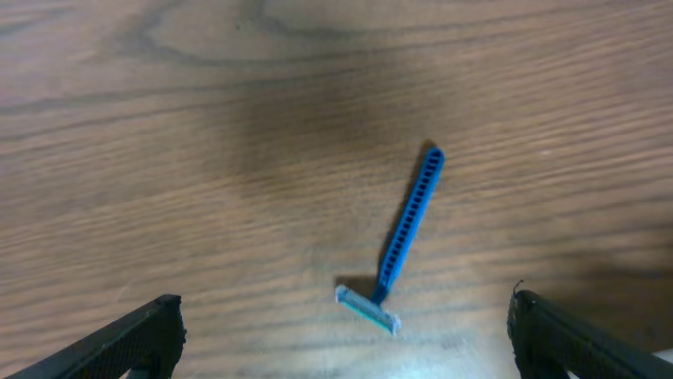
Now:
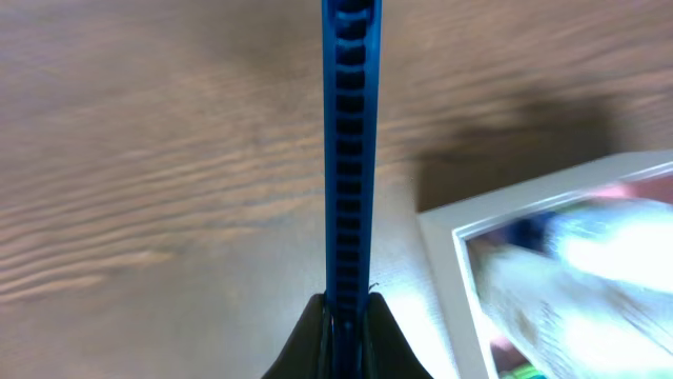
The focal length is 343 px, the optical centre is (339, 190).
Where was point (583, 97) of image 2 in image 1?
out of view
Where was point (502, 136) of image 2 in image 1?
[649, 281]
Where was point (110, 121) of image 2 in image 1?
[138, 226]
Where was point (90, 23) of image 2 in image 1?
[134, 110]
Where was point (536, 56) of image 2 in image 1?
out of view
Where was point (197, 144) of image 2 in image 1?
[239, 263]
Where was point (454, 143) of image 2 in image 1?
[581, 286]
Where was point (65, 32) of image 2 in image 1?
[105, 118]
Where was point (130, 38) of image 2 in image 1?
[176, 128]
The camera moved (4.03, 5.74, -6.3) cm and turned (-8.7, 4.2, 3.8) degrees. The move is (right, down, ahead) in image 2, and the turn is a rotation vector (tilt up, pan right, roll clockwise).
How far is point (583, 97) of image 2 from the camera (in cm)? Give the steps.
Same point in image 1: out of view, so can't triangulate
Estimated depth ≈ 29.5 cm
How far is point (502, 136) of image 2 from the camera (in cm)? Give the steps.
Same point in image 1: (649, 281)
Lens distortion: small
Without the rotation = (649, 281) rotated by (8.7, -4.2, -3.8) degrees = (603, 205)
Parallax in x = 603 − 502 = 101 px
Pixels from centre = 603 − 339 = 264 px
Depth = (focal length × move right − pixels from centre × move ahead) ÷ parallax = (343 × 4.03 − 264 × (-6.3)) ÷ 101 = (1382.29 − (-1663.2)) ÷ 101 = 3045.49 ÷ 101 = 30.2 cm
